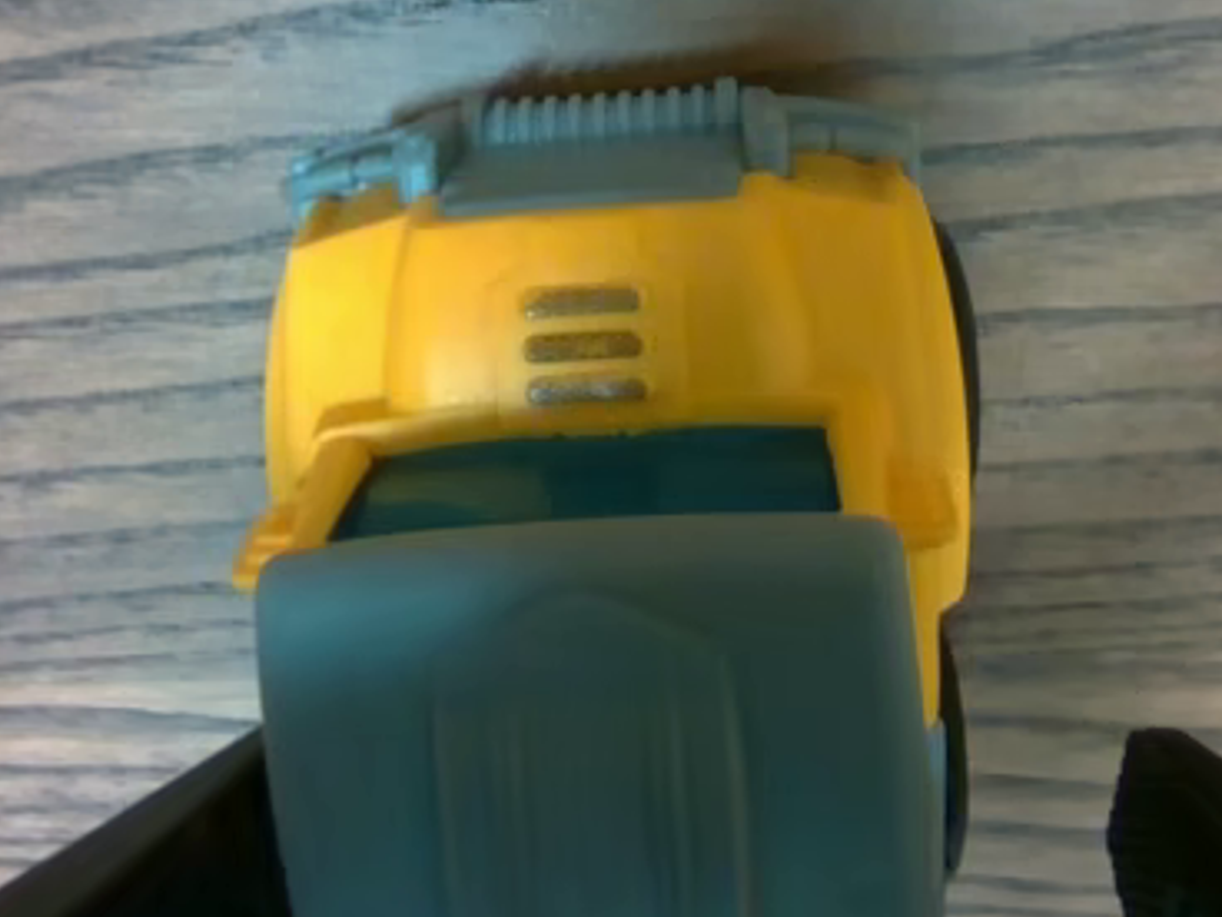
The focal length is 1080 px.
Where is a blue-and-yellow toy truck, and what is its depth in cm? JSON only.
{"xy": [602, 563], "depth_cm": 6.0}
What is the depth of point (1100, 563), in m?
0.133
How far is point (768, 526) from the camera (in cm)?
6.1
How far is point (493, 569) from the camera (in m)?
0.060
